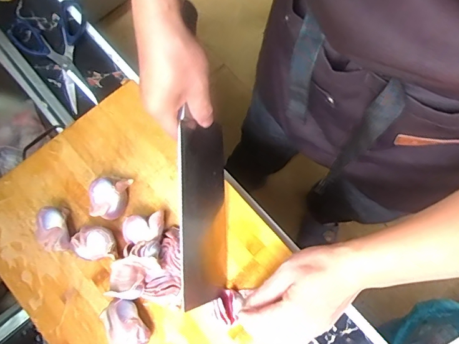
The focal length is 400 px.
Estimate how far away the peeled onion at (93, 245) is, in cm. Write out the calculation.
Opposite edges: (70, 243), (116, 244)
Physical size ≈ 5.3 cm
Size in the image = √((116 − 70)² + (244 − 243)²) = 46 px
Distance = focal length × physical size ÷ size in the image = 400 × 5.3 ÷ 46 = 46.1 cm
